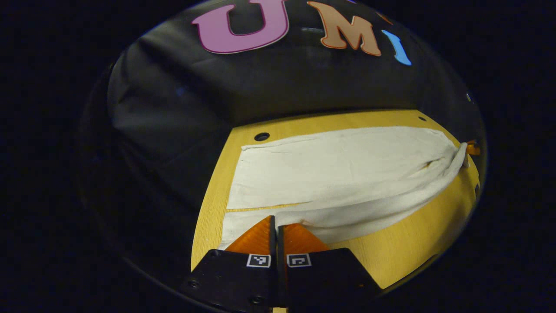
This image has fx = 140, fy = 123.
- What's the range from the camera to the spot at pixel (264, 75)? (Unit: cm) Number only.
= 40.7
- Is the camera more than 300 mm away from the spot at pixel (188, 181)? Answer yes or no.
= Yes.
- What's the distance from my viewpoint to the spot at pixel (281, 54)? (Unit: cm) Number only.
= 33.8
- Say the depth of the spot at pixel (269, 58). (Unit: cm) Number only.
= 35.0
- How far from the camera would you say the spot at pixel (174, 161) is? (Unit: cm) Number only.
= 48.0
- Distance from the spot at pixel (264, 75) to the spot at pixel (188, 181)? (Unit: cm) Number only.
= 60.4
